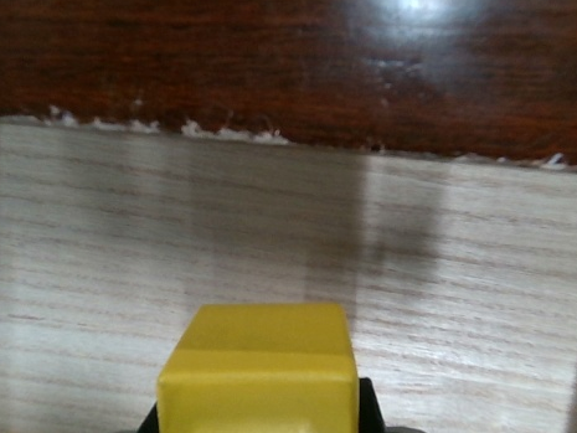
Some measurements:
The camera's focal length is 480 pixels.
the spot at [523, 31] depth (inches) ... 3
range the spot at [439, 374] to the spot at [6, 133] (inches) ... 8
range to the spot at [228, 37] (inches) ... 4
